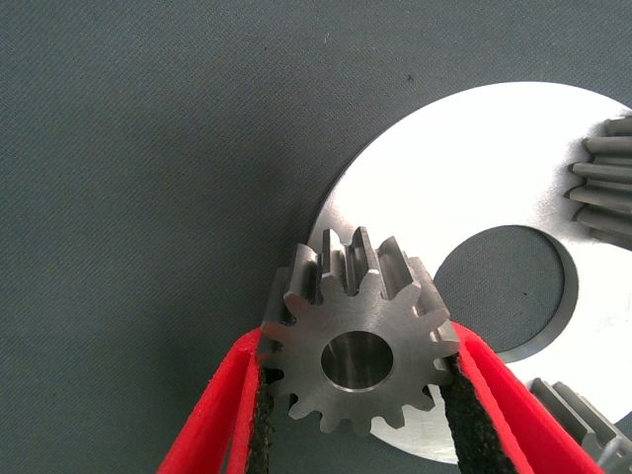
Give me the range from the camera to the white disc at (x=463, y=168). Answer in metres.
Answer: That's 0.12 metres.
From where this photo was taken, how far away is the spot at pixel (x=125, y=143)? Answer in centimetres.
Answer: Maybe 12 centimetres.
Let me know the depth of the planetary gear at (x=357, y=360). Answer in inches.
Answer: 3 inches.
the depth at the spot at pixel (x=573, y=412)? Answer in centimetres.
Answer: Roughly 12 centimetres.
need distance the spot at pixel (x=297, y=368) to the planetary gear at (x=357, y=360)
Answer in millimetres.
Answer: Best guess: 15 millimetres.
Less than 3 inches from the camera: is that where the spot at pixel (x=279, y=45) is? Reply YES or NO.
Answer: NO
